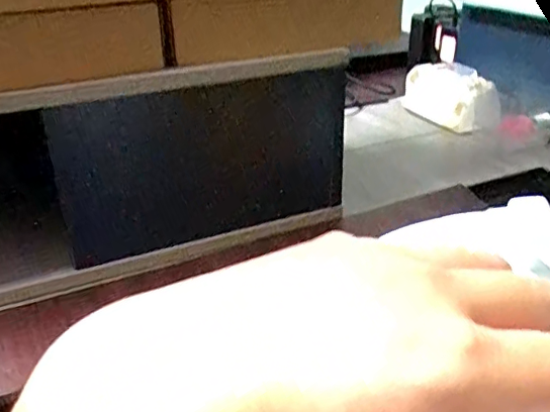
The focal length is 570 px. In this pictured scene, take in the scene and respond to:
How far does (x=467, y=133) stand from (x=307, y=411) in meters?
0.877

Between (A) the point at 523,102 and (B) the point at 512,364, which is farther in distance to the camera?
(A) the point at 523,102

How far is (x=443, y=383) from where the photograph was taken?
0.121 metres

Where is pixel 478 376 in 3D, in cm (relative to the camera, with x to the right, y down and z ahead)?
(4.4, 3.6, 12.3)

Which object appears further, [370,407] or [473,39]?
[473,39]

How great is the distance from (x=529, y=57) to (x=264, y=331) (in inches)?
34.60

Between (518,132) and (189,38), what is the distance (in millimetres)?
575

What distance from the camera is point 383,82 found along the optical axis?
1312 millimetres

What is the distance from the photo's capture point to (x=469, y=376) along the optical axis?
123 millimetres

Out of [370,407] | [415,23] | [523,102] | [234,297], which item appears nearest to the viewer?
[370,407]

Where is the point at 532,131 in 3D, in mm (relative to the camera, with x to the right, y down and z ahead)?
(390, -113, 871)

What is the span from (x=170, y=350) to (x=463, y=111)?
0.841 m

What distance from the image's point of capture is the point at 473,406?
12.4 cm

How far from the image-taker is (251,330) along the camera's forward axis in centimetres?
18.2

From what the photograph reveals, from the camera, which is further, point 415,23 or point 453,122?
point 415,23

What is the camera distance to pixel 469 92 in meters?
0.907

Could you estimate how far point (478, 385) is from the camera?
123 millimetres

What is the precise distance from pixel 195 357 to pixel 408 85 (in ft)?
2.979

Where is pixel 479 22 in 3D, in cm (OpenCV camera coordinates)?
(34.5, -30.9, 96.9)

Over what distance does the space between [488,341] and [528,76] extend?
2.920 ft

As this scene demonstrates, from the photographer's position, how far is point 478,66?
3.164 ft

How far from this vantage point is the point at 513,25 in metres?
0.928

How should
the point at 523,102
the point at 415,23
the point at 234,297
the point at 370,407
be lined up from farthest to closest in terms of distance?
the point at 415,23, the point at 523,102, the point at 234,297, the point at 370,407
